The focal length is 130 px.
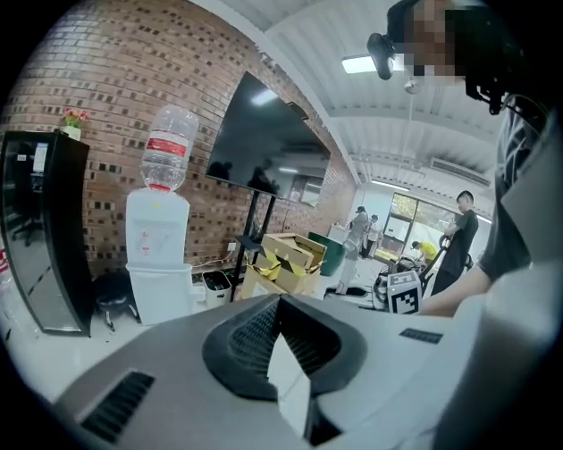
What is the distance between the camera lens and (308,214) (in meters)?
2.63

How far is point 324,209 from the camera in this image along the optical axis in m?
3.15

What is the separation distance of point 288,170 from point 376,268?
419.0cm

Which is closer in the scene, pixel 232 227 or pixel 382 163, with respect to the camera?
pixel 232 227

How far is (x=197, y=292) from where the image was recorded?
0.24m

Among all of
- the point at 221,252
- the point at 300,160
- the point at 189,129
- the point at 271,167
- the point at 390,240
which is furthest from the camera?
the point at 390,240

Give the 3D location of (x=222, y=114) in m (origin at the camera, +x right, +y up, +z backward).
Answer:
(-0.514, 0.959, -0.914)

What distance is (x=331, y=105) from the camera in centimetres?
195.2

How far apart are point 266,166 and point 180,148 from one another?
0.59 metres

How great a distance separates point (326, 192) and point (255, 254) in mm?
2266

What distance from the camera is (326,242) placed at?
2.16 metres

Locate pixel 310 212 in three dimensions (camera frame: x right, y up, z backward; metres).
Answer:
(0.587, 0.245, -2.663)

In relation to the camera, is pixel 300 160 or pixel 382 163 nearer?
pixel 300 160

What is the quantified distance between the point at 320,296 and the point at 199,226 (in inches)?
68.15

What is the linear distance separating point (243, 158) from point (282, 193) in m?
0.50

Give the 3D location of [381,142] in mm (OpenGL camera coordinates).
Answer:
(2347, 1952, -2410)

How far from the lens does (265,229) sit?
1.42 metres

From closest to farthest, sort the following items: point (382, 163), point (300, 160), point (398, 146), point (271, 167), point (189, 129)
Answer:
point (189, 129) < point (271, 167) < point (300, 160) < point (398, 146) < point (382, 163)

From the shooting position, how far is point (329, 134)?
2228 millimetres

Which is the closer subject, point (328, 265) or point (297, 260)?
point (297, 260)

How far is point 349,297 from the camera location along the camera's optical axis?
0.24 meters

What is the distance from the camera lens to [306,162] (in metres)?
1.29

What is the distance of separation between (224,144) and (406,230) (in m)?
5.87
